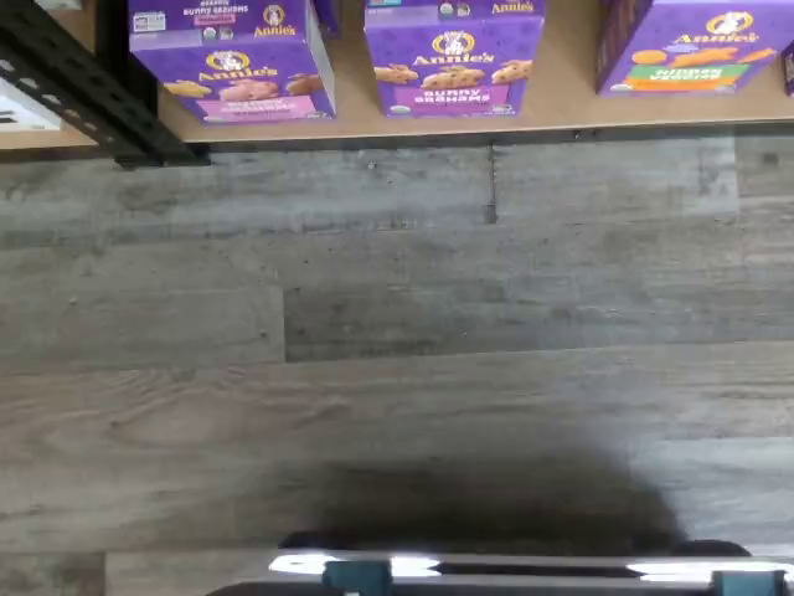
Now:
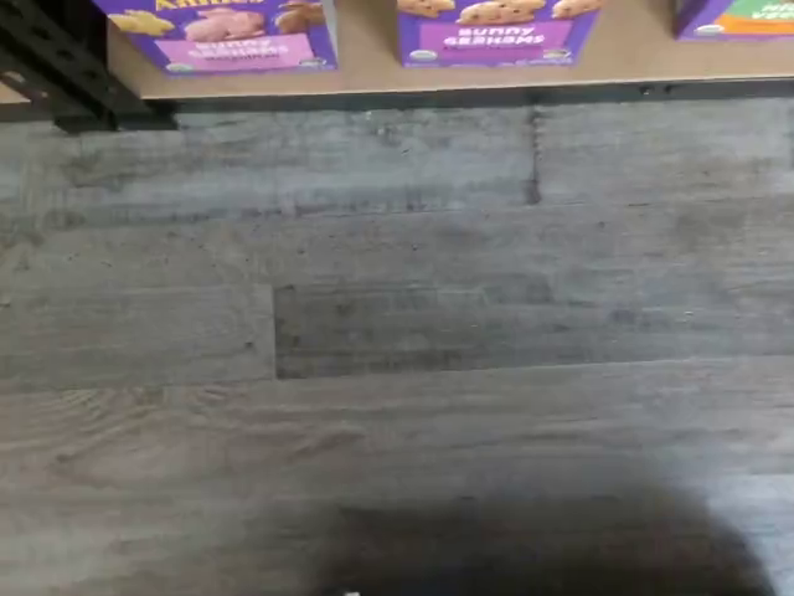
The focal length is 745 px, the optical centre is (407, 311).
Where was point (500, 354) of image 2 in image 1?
[463, 343]
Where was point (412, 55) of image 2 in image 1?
[391, 109]
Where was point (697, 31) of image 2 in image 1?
[612, 89]
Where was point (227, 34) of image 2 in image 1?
[250, 96]
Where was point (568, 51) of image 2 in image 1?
[511, 106]
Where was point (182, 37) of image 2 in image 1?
[217, 98]
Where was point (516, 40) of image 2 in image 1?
[468, 98]
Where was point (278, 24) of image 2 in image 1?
[288, 89]
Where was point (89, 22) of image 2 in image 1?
[145, 85]
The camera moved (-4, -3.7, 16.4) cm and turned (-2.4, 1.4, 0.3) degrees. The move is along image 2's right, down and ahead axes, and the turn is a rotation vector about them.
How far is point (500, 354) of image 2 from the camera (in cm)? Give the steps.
In image 1: (463, 343)
Lens distortion: small
Without the rotation = (463, 343) rotated by (2.4, -1.4, -0.3) degrees = (445, 312)
Parallax in x = 445 - 500 = -55 px
Pixels from centre = 445 - 407 = 38 px
Depth = (focal length * move right - pixels from centre * move ahead) / parallax = (745 * (-4) - 38 * 16.4) / (-55) = (-2980 - 623.2) / (-55) = -3603.2 / (-55) = 65.5 cm
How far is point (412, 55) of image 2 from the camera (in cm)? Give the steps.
In image 1: (391, 109)
Lens distortion: small
Without the rotation = (391, 109) rotated by (2.4, -1.4, -0.3) degrees = (371, 75)
Parallax in x = 371 - 412 = -41 px
Pixels from centre = 371 - 407 = -36 px
Depth = (focal length * move right - pixels from centre * move ahead) / parallax = (745 * (-4) - (-36) * 16.4) / (-41) = (-2980 - (-590.4)) / (-41) = -2389.6 / (-41) = 58.3 cm
